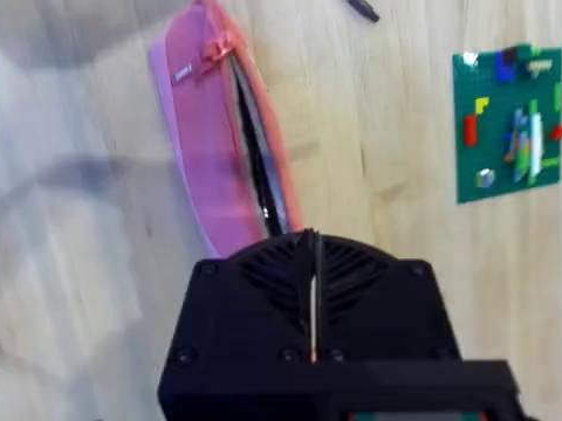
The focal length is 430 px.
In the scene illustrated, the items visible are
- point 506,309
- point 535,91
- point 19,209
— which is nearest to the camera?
point 19,209

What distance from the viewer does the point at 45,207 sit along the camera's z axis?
13.50 inches

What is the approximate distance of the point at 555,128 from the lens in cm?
49.4

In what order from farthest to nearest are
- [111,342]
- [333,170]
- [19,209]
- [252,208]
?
[333,170] > [111,342] > [19,209] > [252,208]

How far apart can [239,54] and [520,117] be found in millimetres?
342

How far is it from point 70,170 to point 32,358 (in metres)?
0.154

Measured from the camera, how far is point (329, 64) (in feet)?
1.307

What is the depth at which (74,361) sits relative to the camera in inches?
14.48

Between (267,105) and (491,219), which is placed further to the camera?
(491,219)

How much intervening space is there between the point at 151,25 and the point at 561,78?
0.461m

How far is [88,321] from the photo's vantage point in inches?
14.41

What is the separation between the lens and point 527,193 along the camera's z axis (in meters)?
0.505

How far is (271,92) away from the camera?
385mm

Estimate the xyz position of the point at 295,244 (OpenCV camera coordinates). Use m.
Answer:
(0.006, 0.014, 0.179)

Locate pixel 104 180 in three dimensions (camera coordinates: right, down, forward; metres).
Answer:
(-0.141, -0.024, 0.353)

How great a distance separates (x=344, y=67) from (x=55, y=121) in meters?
0.251

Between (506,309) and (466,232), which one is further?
(506,309)

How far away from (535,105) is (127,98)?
1.427ft

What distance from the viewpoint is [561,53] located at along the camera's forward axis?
1.594 feet

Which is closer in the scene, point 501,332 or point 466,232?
point 466,232

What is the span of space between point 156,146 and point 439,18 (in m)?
0.311

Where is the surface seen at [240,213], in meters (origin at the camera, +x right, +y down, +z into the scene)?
(-0.029, 0.002, 0.313)

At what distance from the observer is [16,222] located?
1.111ft
